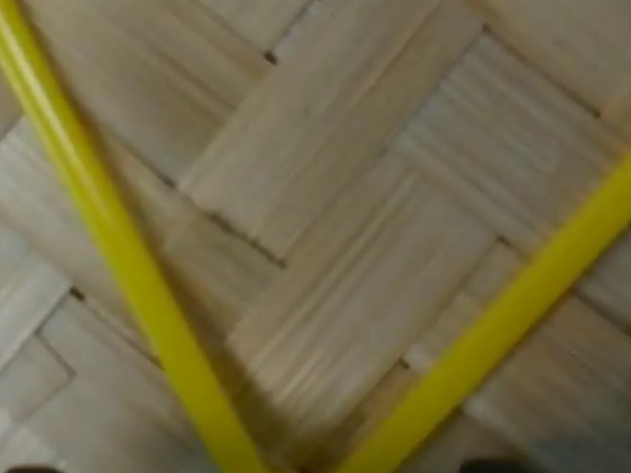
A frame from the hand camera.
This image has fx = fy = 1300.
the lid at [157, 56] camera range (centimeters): 12.4
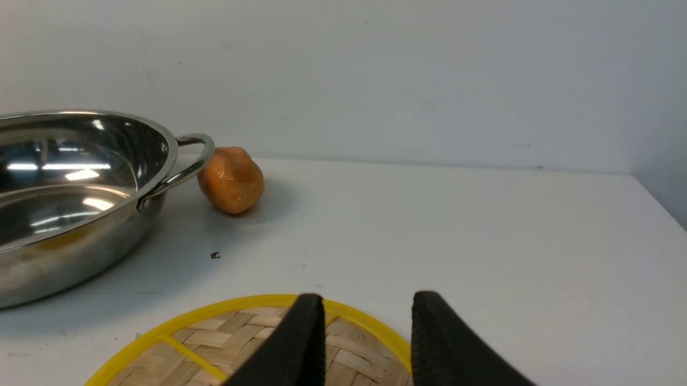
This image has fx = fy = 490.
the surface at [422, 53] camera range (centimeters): 51.8
